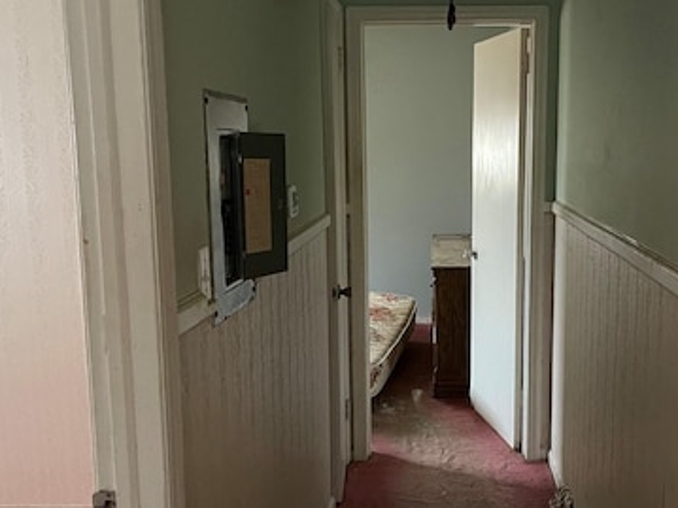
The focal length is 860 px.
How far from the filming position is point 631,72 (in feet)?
7.27

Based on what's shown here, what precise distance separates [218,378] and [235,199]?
0.38 meters

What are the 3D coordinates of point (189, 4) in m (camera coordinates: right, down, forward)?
(-0.27, -0.45, 1.62)

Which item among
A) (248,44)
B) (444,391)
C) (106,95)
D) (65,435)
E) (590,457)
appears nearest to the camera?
(106,95)

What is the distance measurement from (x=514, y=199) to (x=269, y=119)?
1.95 m

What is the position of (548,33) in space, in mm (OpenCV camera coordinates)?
(918, -966, 3735)

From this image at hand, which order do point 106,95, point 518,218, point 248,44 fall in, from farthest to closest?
point 518,218 → point 248,44 → point 106,95

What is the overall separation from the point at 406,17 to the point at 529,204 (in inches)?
38.9

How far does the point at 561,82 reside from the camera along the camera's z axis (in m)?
3.64

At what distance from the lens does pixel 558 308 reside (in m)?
3.68

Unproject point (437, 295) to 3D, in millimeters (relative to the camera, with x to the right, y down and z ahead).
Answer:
(567, 239, 4910)

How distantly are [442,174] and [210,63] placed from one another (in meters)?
4.98

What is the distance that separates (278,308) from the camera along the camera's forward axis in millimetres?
2393

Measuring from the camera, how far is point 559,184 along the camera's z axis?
368cm

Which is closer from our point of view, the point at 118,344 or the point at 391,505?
the point at 118,344

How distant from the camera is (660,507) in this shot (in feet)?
6.17

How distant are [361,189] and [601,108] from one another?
4.70 feet

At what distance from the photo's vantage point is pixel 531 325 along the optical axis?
12.9 feet

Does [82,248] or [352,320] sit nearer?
[82,248]

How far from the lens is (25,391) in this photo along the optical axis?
3.34m

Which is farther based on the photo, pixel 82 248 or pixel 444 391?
pixel 444 391

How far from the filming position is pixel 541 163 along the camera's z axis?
3789 millimetres

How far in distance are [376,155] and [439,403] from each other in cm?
245
